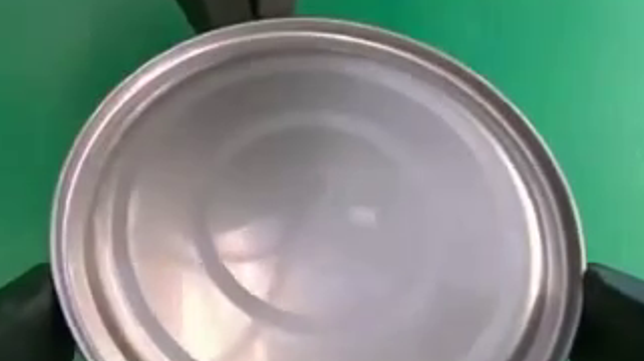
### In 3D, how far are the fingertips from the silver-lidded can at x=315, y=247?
0.011 meters

